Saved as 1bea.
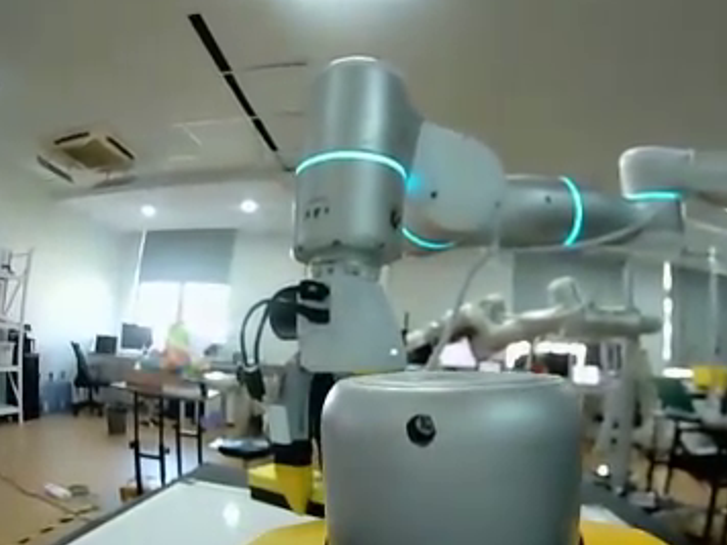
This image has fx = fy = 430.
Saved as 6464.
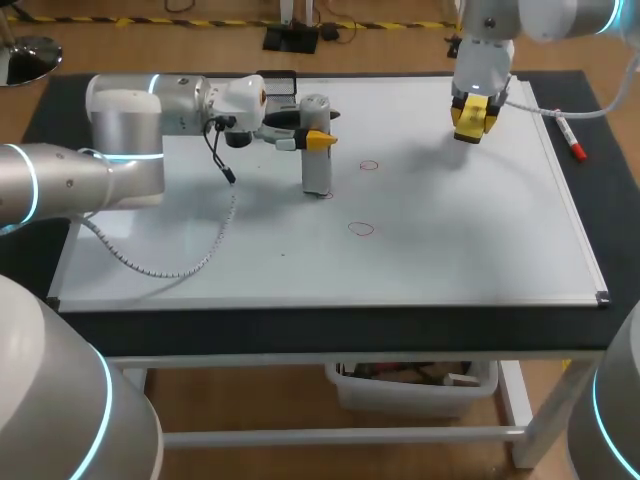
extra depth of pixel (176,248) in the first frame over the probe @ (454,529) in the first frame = 5.00 m
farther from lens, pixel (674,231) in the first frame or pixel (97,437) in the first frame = Pixel (97,437) in the first frame
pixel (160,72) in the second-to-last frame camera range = 2.46 m
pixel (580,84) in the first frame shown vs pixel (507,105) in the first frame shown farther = Pixel (507,105) in the first frame shown
